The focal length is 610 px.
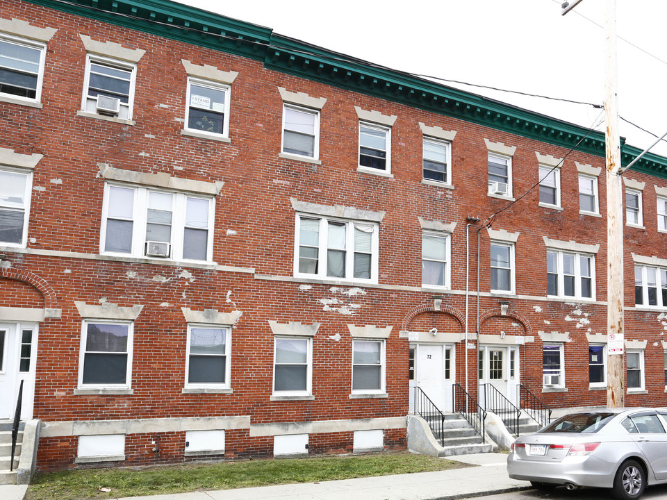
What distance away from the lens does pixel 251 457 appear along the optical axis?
1473 centimetres

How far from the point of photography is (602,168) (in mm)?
22706

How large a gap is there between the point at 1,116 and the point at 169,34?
442 cm

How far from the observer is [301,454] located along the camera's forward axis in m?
15.3

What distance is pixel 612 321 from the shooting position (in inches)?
508

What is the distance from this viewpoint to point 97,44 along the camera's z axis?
14.3 metres

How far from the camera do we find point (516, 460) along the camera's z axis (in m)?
10.9

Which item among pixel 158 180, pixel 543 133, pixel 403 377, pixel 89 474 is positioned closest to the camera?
pixel 89 474

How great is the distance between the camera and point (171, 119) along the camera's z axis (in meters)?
14.9

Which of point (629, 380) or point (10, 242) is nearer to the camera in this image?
point (10, 242)

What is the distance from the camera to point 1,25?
528 inches

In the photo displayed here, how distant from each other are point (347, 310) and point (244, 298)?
2.98 m

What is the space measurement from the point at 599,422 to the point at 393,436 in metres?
7.01

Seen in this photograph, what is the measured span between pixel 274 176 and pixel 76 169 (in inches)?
190

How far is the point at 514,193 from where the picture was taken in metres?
20.2

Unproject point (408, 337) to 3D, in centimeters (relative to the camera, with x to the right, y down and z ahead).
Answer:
(217, 251, 1741)

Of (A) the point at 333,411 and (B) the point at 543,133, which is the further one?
(B) the point at 543,133

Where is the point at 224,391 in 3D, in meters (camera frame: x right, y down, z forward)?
(-2.63, 3.39, 14.60)

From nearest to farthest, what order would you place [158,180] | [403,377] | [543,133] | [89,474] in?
[89,474] → [158,180] → [403,377] → [543,133]

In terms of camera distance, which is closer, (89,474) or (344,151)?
(89,474)

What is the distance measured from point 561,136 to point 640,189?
16.1 ft

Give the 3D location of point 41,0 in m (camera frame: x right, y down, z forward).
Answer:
(-6.62, -5.66, 13.83)

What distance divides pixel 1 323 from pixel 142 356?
117 inches
